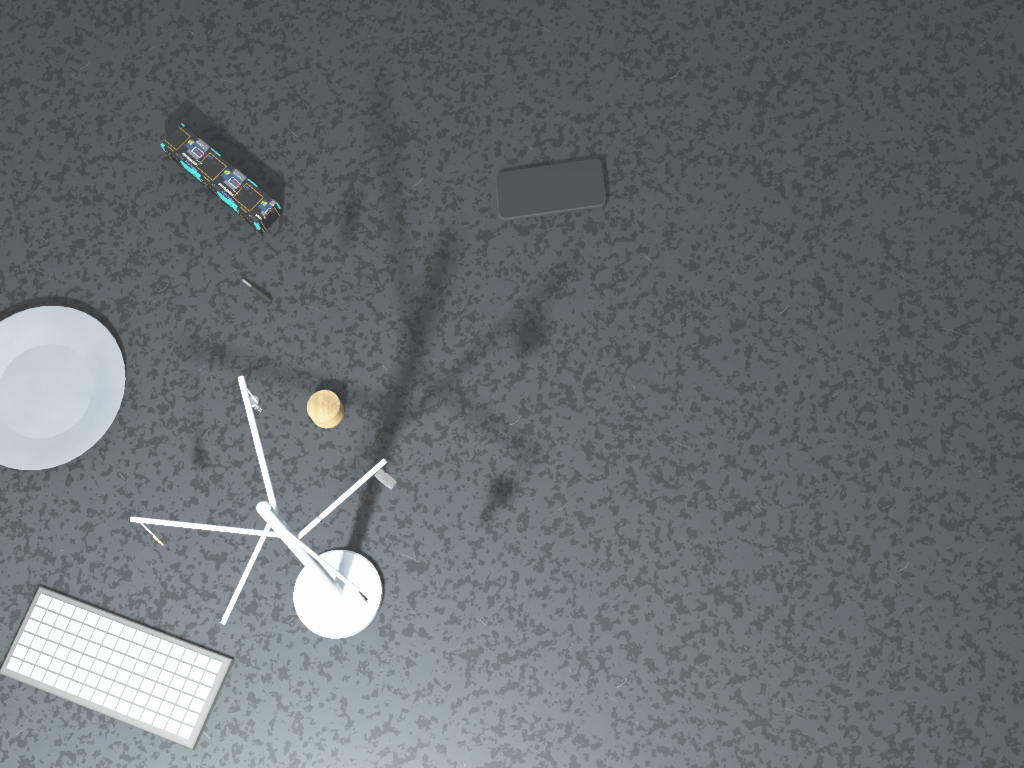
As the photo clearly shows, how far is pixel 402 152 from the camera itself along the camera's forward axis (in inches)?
134.76

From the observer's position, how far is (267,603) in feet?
10.555

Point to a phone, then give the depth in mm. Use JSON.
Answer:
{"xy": [551, 189], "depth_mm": 3355}

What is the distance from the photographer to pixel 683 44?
11.191 feet

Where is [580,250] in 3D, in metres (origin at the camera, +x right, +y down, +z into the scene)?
(0.096, -0.187, 3.324)

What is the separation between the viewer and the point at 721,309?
326.0 centimetres

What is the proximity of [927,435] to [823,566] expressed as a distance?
0.227m

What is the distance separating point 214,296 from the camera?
3.391 m

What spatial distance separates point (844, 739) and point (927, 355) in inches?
21.08

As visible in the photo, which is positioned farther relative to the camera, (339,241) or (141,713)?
(339,241)

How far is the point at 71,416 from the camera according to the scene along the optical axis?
11.013 feet

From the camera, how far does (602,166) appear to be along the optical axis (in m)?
3.356

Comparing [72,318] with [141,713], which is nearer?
[141,713]

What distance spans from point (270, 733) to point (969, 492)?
0.978m

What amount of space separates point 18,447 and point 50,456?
0.053 m

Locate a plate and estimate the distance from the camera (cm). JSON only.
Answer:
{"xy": [55, 386], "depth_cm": 337.7}

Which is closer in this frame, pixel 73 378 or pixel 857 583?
pixel 857 583

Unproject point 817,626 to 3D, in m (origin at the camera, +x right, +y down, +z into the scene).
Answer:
(0.398, 0.316, 3.085)

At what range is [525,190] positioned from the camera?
11.028 ft
